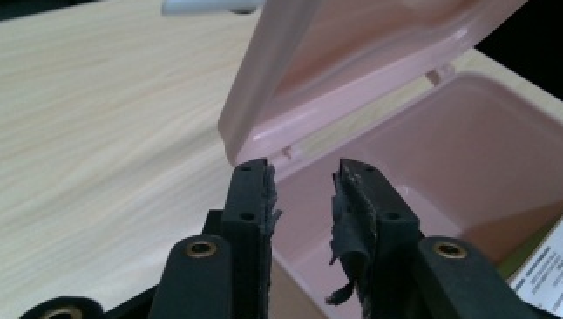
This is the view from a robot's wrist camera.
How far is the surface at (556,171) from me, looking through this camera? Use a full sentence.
The range from the camera to the surface at (556,171) is 10.1 in.
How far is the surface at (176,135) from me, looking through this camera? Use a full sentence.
The range from the camera to the surface at (176,135) is 13.9 in.
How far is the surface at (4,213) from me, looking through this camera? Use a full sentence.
The range from the camera to the surface at (4,213) is 10.6 in.
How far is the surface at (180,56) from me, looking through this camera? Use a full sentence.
The range from the camera to the surface at (180,56) is 17.0 in.
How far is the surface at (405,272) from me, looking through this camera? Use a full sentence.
The range from the camera to the surface at (405,272) is 3.1 in.
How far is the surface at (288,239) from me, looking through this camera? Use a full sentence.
The range from the camera to the surface at (288,239) is 9.8 in.
